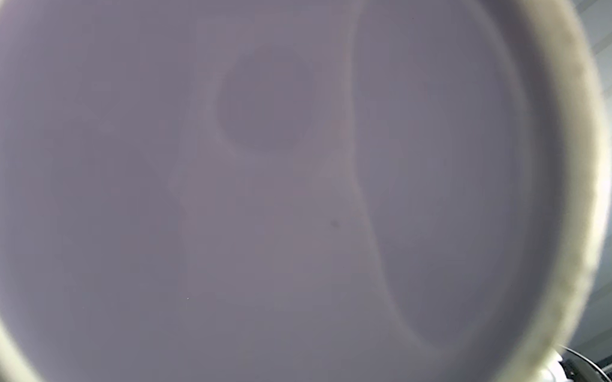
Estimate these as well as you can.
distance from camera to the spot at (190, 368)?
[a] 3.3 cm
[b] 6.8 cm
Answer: b
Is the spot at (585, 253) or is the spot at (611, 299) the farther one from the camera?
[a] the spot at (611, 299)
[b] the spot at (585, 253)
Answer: a
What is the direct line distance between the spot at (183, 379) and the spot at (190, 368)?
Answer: 0.2 cm
